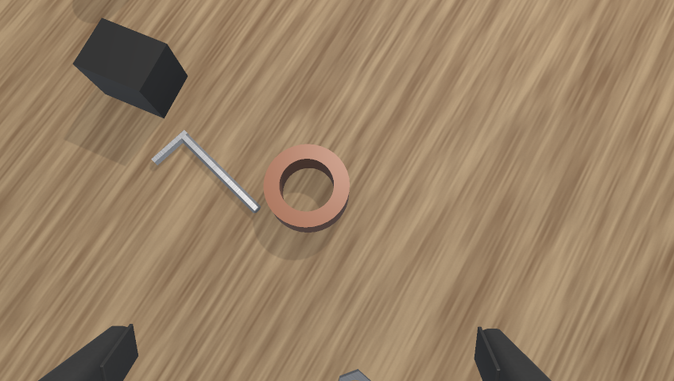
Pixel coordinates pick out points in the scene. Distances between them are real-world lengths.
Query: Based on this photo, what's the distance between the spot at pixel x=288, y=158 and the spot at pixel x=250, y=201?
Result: Roughly 3.6 centimetres.
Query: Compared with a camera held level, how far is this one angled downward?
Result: Roughly 76°.
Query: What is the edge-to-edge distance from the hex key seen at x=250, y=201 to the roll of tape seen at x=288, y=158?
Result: Roughly 0.5 centimetres.
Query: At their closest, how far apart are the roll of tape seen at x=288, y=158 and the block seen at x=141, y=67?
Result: Roughly 8.2 centimetres.
